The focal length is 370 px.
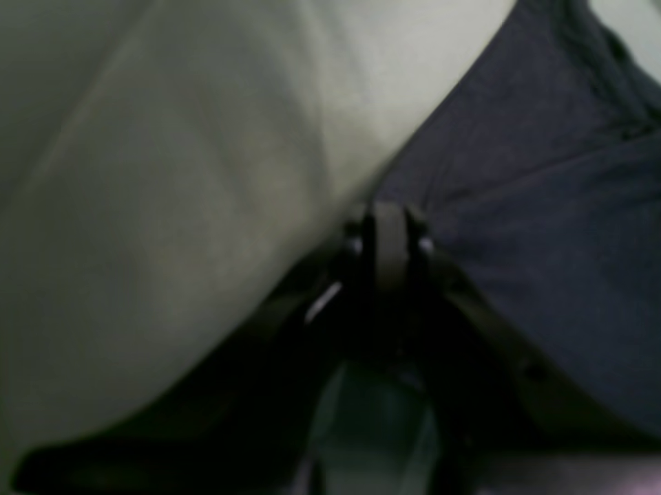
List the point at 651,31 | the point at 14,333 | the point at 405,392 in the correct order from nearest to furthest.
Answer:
the point at 14,333, the point at 405,392, the point at 651,31

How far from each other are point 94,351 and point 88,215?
0.067 meters

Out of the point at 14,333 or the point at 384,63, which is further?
the point at 384,63

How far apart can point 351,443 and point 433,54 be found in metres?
0.283

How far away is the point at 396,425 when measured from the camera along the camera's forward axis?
229 mm

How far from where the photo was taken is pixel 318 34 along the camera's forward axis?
257 millimetres

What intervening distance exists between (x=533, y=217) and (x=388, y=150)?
0.422ft

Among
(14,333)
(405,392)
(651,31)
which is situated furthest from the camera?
(651,31)

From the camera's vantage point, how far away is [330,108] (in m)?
0.252

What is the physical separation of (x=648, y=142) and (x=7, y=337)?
0.506 metres

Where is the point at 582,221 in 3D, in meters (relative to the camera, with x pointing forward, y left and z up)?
(0.295, -0.216, 0.023)

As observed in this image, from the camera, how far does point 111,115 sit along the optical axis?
213 millimetres

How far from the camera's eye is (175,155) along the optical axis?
219mm

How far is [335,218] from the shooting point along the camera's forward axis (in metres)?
0.240

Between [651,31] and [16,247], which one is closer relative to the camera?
[16,247]

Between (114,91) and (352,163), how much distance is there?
13.7 cm

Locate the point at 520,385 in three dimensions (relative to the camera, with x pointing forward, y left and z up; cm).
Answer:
(5.7, -3.1, -2.2)

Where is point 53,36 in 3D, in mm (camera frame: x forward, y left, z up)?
(210, 141, 109)

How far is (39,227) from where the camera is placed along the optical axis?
0.643 ft

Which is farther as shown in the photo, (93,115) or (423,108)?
(423,108)

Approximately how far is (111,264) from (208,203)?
2.21 inches

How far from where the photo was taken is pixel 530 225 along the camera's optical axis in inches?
10.89

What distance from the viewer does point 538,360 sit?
62 millimetres
